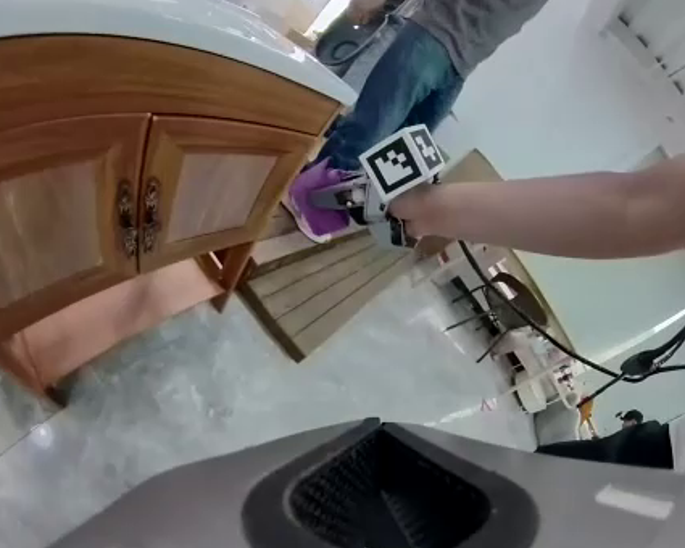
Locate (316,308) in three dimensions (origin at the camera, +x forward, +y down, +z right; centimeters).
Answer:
(104.8, 14.9, -11.3)

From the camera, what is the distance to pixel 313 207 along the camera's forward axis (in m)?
0.394

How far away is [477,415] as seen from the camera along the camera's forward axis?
1.448m

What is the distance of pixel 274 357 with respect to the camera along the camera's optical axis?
2.996 feet

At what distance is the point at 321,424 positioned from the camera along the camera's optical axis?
84.3 cm

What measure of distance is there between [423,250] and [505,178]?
108.8 centimetres

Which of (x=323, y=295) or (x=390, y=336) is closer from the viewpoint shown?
(x=323, y=295)

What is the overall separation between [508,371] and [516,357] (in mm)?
218

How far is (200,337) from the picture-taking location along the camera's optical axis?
0.793 metres

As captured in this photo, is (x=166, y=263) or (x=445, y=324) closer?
(x=166, y=263)

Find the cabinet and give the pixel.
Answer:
(71, 220)

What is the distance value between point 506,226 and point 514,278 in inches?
68.10

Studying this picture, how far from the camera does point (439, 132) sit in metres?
2.167

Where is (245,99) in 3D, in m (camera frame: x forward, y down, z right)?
(0.294, -0.238, -0.135)

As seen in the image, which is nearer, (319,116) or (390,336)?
(319,116)

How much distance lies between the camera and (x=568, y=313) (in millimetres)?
1966

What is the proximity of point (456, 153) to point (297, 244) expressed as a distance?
6.610ft

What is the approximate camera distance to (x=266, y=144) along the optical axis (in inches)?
15.59
